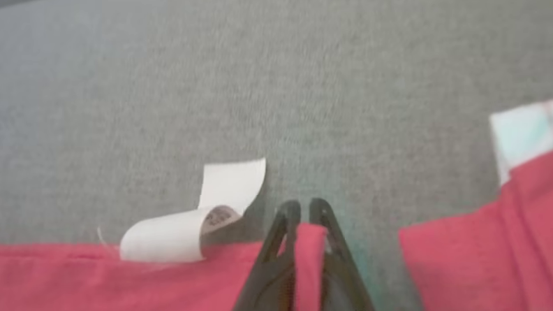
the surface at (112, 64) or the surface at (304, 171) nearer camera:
the surface at (304, 171)
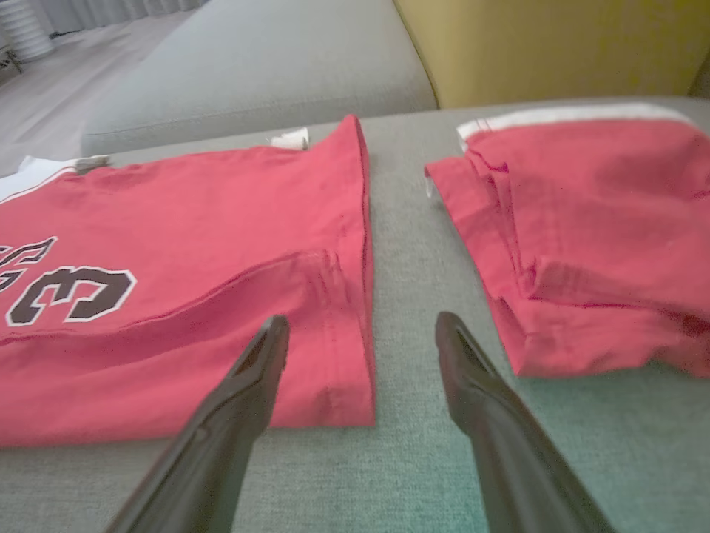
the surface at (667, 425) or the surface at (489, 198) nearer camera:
the surface at (667, 425)
